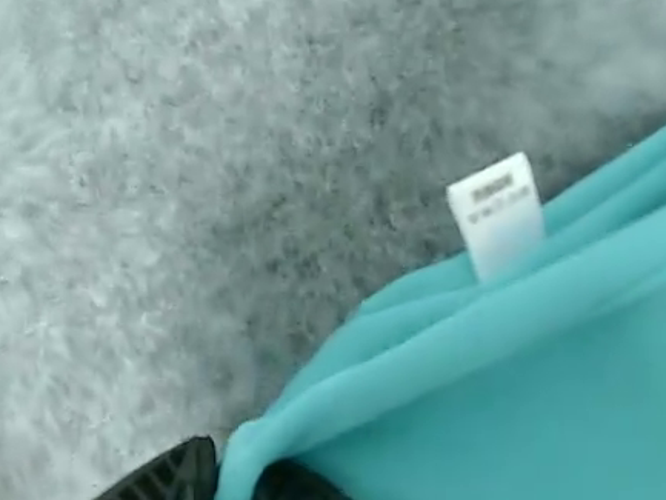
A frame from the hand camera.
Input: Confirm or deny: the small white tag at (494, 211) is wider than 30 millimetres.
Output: no
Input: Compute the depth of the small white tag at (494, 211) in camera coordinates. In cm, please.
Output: 12.3 centimetres
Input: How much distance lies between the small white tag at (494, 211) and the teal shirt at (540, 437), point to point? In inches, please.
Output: 1.6 inches
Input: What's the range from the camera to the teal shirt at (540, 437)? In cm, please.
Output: 12.3 centimetres
